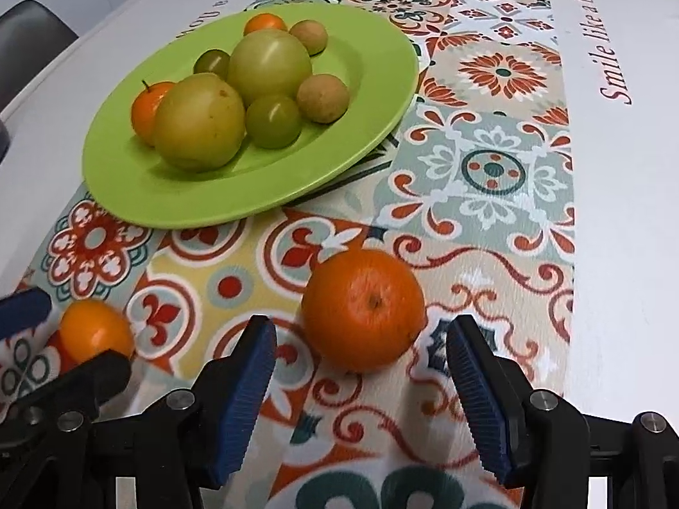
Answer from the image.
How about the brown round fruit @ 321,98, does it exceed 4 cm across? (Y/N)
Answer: N
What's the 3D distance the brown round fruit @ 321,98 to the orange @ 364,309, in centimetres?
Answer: 11.6 cm
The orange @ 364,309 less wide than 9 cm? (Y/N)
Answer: Y
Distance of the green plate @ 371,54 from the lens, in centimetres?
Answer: 23.1 cm
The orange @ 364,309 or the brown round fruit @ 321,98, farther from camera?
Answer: the brown round fruit
